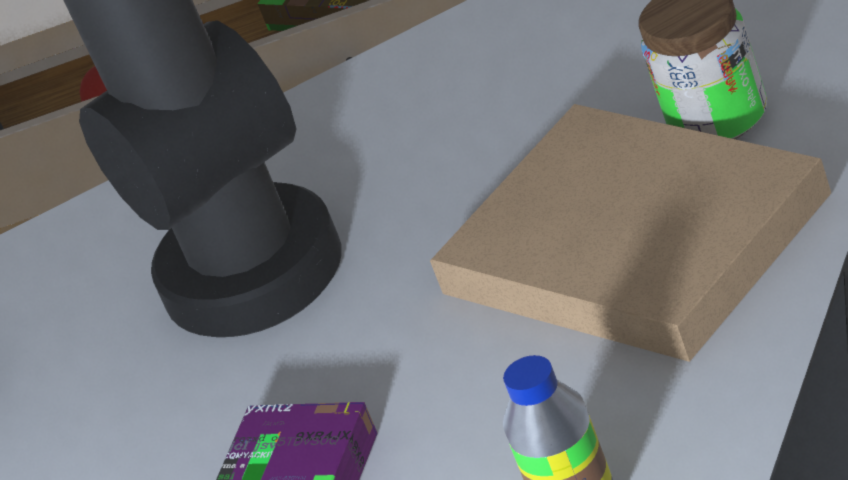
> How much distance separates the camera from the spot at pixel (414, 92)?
2.47 metres.
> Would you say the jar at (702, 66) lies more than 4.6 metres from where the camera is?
No.
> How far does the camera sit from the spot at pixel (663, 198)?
2.23 metres.
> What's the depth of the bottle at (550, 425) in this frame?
2.01 metres.
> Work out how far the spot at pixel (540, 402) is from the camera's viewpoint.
2.01 metres.
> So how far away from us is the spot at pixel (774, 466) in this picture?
1.99 metres.
